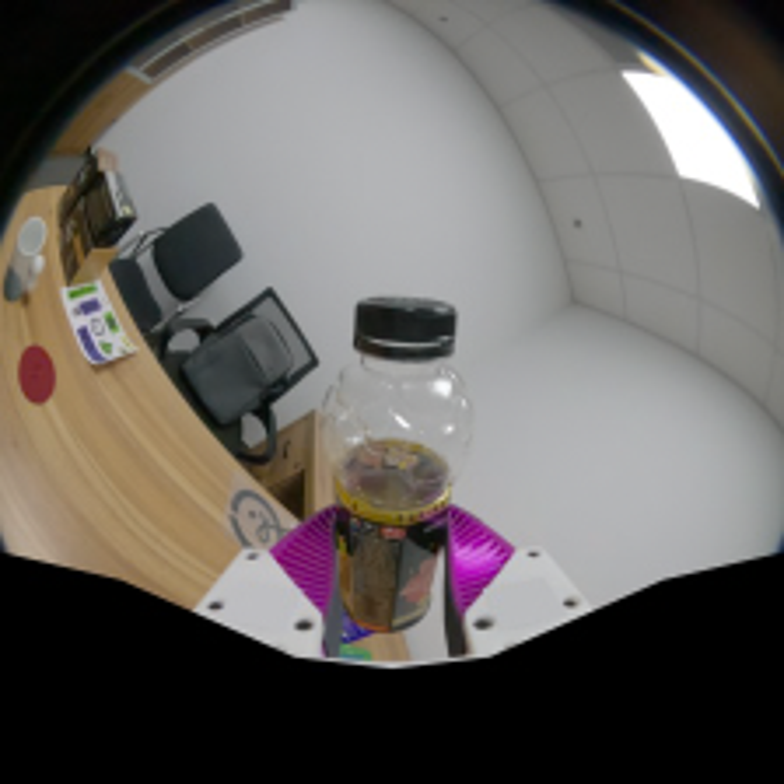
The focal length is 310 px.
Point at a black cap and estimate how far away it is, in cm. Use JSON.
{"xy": [404, 330], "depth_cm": 9.3}
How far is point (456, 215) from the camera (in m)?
1.55
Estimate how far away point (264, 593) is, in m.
0.07
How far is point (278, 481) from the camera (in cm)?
108.2
